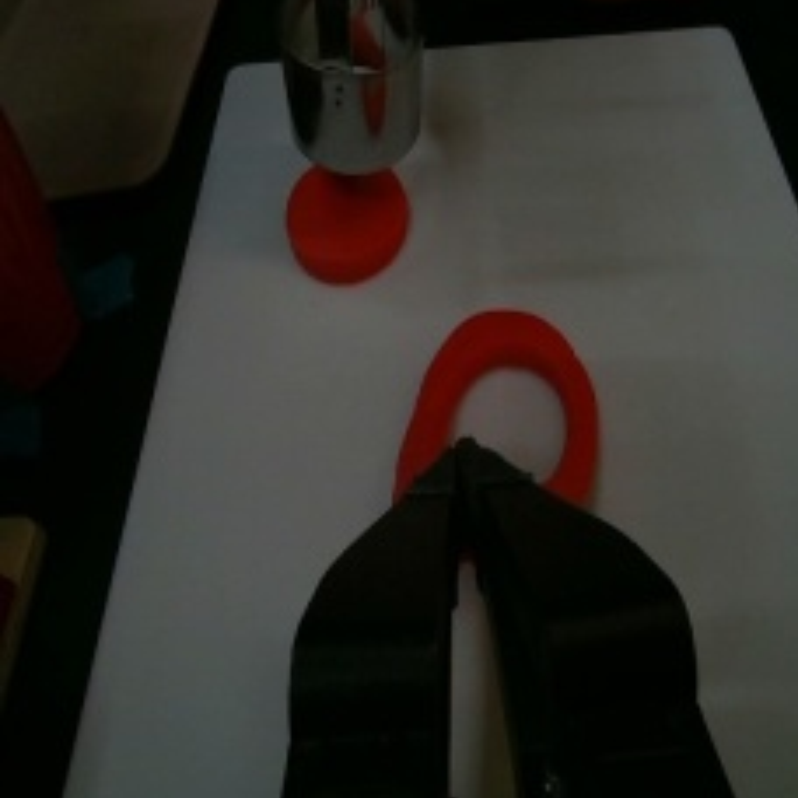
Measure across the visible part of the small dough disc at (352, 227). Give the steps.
True size ≈ 5.0 cm
Opposite edges: (288, 227), (407, 227)
Size in pixels = 407 − 288 = 119 px
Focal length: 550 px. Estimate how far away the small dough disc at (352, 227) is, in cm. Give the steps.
Depth = focal length × true size / size in pixels = 550 × 5.0 / 119 = 23.1 cm
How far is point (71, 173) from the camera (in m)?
0.27
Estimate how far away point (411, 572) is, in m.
0.09
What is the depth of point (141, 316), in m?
0.23
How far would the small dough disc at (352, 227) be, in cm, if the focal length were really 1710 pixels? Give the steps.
Depth = focal length × true size / size in pixels = 1710 × 5.0 / 119 = 71.8 cm
